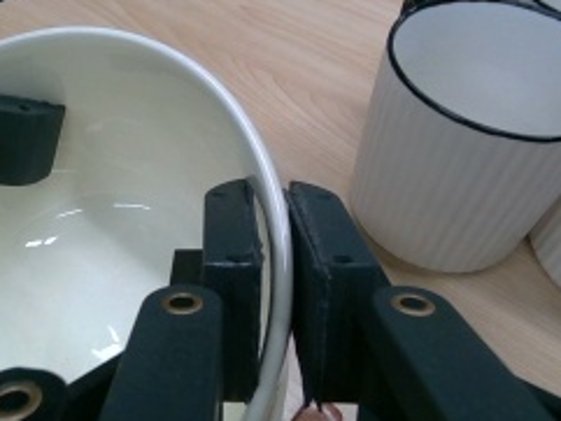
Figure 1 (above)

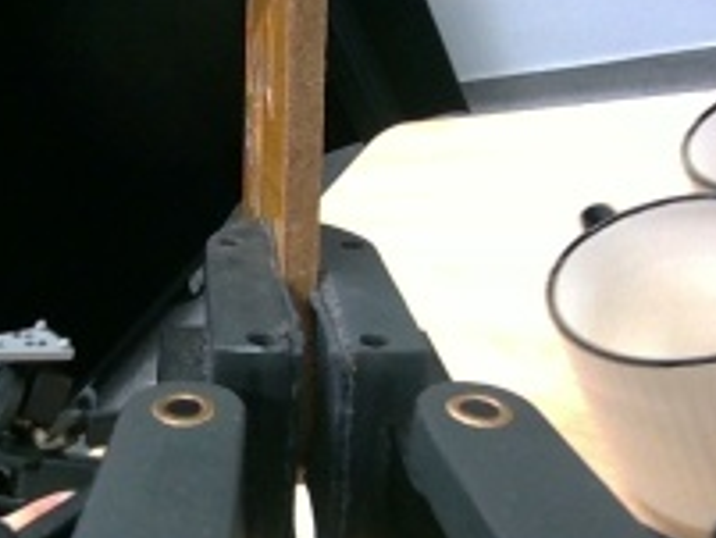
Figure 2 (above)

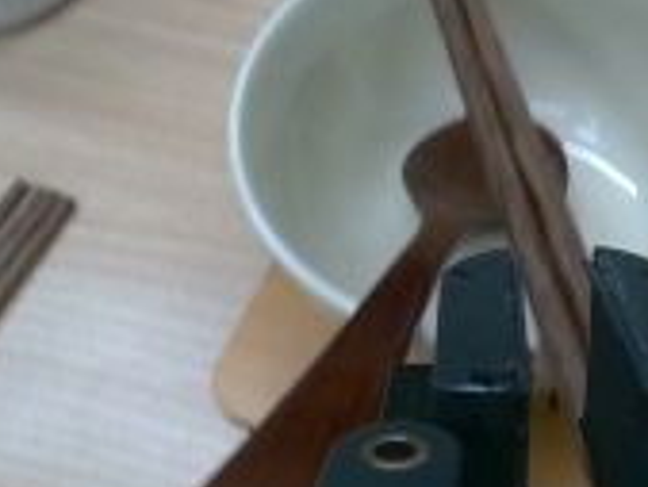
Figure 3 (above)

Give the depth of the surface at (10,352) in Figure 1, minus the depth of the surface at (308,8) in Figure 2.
6.7 cm
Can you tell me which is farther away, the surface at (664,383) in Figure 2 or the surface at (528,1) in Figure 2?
the surface at (528,1) in Figure 2
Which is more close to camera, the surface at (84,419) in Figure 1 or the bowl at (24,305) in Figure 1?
the surface at (84,419) in Figure 1
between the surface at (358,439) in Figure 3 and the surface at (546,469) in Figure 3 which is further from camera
the surface at (546,469) in Figure 3
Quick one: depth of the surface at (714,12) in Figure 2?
approx. 156.9 cm
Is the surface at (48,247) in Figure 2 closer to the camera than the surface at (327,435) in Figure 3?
no
